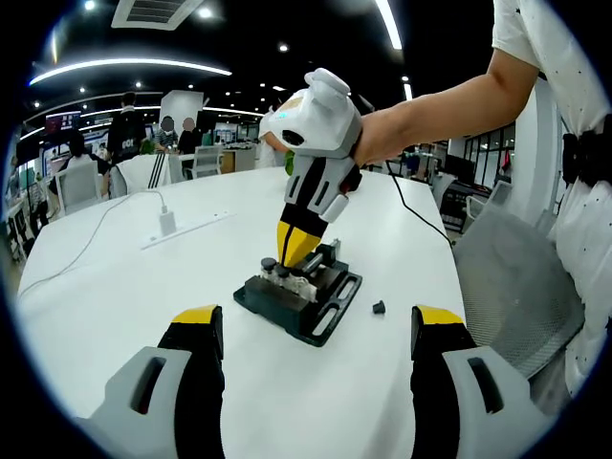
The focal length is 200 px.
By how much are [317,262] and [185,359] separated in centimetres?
24.7

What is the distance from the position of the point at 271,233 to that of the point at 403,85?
531.5 cm

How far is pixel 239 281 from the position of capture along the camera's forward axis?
283 millimetres

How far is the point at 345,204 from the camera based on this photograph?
19.7 centimetres

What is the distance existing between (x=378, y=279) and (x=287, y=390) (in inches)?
9.18

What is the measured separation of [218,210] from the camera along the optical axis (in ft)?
1.81

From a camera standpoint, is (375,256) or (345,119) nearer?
(345,119)

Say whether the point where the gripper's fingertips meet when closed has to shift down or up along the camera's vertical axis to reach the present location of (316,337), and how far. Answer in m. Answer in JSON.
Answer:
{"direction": "down", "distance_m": 0.068}

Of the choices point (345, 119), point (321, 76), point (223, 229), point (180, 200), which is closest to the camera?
point (321, 76)

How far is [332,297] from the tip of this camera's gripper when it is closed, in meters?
0.15

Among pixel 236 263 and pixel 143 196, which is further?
pixel 143 196

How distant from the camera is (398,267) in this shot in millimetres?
358

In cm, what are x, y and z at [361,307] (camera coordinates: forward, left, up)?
(25.7, -6.7, -11.6)

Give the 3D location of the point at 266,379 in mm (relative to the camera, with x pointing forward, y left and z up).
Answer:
(148, 45, -150)

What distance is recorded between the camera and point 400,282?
314 millimetres

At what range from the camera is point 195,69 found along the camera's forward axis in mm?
3324

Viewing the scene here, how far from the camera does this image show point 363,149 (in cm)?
19.4

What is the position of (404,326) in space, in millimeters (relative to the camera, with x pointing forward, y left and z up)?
(221, -120, -135)

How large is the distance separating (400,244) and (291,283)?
0.33 metres

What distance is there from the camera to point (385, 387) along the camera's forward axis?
0.14m

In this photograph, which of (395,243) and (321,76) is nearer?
(321,76)

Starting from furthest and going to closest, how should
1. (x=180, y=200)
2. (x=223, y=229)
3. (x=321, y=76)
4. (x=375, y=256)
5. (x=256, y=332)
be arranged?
(x=180, y=200) → (x=223, y=229) → (x=375, y=256) → (x=256, y=332) → (x=321, y=76)

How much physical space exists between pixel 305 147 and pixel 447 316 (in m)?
0.18

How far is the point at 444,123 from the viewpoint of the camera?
0.17 metres

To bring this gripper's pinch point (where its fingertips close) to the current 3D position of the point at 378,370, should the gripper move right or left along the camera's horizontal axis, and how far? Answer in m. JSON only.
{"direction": "right", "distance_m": 0.064}

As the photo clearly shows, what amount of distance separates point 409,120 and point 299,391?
0.976ft

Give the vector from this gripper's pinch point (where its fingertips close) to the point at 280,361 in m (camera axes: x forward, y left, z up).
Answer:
(0.054, 0.037, -0.083)
